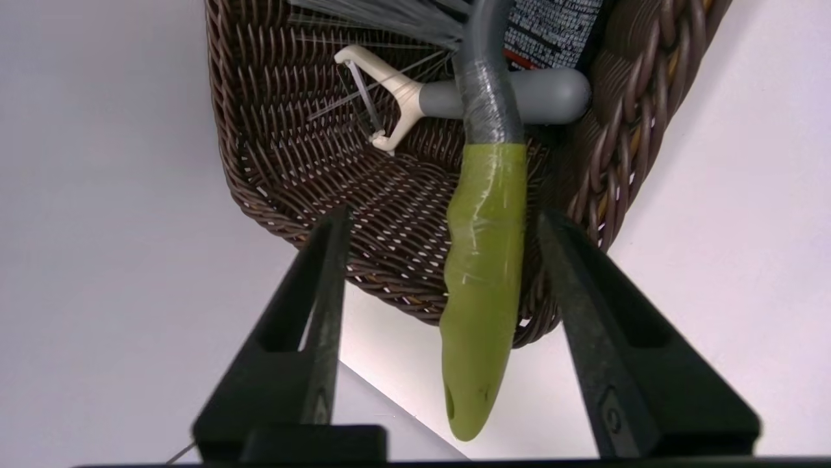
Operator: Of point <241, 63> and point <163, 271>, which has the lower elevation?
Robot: point <241, 63>
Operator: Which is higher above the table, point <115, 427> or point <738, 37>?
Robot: point <115, 427>
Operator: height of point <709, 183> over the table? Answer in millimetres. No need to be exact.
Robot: about 0 mm
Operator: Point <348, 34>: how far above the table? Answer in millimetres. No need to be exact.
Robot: about 34 mm
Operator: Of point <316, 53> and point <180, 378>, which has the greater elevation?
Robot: point <180, 378>
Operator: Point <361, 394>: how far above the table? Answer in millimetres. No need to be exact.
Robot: about 23 mm
